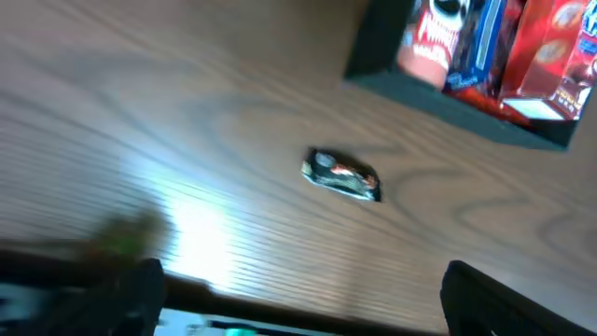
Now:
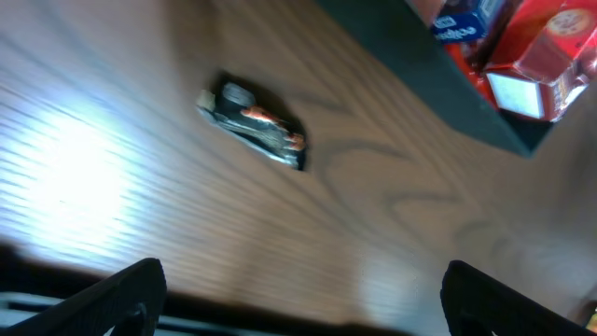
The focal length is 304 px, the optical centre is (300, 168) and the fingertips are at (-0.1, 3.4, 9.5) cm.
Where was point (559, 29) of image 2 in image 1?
[545, 58]
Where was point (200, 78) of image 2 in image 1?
[299, 155]
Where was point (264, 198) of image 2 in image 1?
[355, 228]
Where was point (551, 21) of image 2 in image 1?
[537, 55]
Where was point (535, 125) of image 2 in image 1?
[561, 125]
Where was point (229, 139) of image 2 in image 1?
[324, 190]
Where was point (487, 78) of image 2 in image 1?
[504, 102]
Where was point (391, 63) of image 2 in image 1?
[426, 111]
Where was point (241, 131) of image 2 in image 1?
[330, 183]
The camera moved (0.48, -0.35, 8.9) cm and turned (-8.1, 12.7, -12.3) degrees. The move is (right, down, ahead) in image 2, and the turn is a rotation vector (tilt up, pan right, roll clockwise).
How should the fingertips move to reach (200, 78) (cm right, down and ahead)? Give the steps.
Same point in image 1: (299, 155)
Lens distortion: small
Corrected for the turn = (299, 155) rotated by (8.1, -12.7, 12.3) degrees = (238, 103)
Disparity in x = 238 - 200 = 38 px
Pixels from centre = 238 - 300 = -62 px
Depth = (focal length * move right - pixels from centre * move ahead) / disparity = (304 * 0.48 - (-62) * 8.9) / 38 = (145.92 - (-551.8)) / 38 = 697.72 / 38 = 18.4 cm
Right of the camera = (x - centre x) * depth / focal length = (200 - 300) * 18.4 / 304 = -6.1 cm
Down from the camera = (y - centre y) * depth / focal length = (78 - 168) * 18.4 / 304 = -5.4 cm
From the fingertips = (right, down, depth) - fingertips = (-6.1, -5.4, 18.4) - (-0.1, 3.4, 9.5) = (-6.0, -8.8, 8.9) cm
Would closing now pinch that exact spot? no
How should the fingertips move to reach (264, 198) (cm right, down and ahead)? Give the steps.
Same point in image 1: (355, 228)
Lens distortion: small
Corrected for the turn = (355, 228) rotated by (8.1, -12.7, 12.3) degrees = (278, 187)
Disparity in x = 278 - 264 = 14 px
Pixels from centre = 278 - 300 = -22 px
Depth = (focal length * move right - pixels from centre * move ahead) / disparity = (304 * 0.48 - (-22) * 8.9) / 14 = (145.92 - (-195.8)) / 14 = 341.72 / 14 = 24.4 cm
Right of the camera = (x - centre x) * depth / focal length = (264 - 300) * 24.4 / 304 = -2.9 cm
Down from the camera = (y - centre y) * depth / focal length = (198 - 168) * 24.4 / 304 = 2.4 cm
From the fingertips = (right, down, depth) - fingertips = (-2.9, 2.4, 24.4) - (-0.1, 3.4, 9.5) = (-2.8, -1.0, 14.9) cm
Would closing now pinch that exact spot? no
